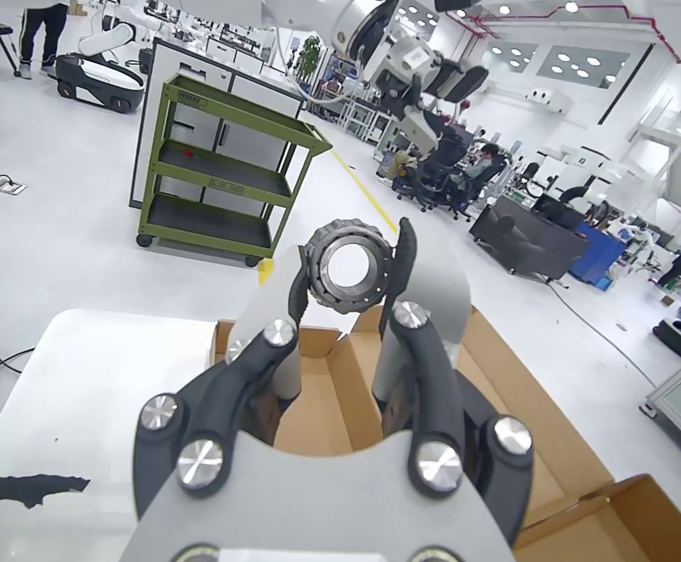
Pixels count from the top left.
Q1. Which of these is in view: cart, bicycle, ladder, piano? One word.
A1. Cart

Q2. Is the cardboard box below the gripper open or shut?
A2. The cardboard box is open.

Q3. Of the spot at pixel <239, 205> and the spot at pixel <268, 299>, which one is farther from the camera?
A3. the spot at pixel <239, 205>

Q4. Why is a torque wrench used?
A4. It tightens a bolt or nut to a set torque, so it is neither too loose nor too tight.

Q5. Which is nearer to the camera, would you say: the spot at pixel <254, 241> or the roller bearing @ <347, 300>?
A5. the roller bearing @ <347, 300>

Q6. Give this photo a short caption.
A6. Robot gripper holding a metal ring

